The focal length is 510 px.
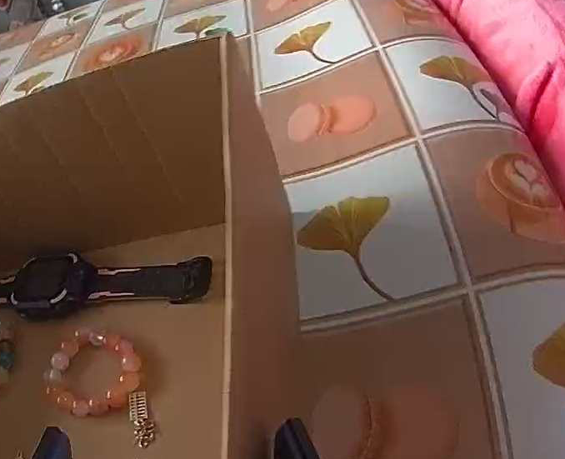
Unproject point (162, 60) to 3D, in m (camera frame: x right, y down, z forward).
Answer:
(-0.049, -0.075, 0.212)

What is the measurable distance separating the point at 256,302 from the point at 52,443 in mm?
66

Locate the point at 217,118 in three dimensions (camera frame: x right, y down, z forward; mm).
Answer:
(-29, -52, 236)

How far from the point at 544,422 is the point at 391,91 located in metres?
0.21

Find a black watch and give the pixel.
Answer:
(53, 281)

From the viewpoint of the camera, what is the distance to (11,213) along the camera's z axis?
264 millimetres

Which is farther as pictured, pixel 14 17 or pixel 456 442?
pixel 14 17

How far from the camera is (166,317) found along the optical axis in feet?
0.82

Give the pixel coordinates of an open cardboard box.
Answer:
(256, 277)

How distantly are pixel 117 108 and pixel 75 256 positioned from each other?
0.10 meters

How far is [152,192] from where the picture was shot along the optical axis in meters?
0.27

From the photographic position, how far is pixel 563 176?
10.13 inches

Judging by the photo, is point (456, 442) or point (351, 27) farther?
point (351, 27)

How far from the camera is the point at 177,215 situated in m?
0.28

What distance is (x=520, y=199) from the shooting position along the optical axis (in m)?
0.24

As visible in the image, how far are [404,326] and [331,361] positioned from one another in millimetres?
36

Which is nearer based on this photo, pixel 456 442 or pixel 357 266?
pixel 456 442

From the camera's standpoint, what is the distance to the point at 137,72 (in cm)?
21.4

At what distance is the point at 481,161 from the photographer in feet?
0.84

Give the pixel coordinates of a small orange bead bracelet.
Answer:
(92, 372)

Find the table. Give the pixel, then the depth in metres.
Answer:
[467, 277], 0.220 metres
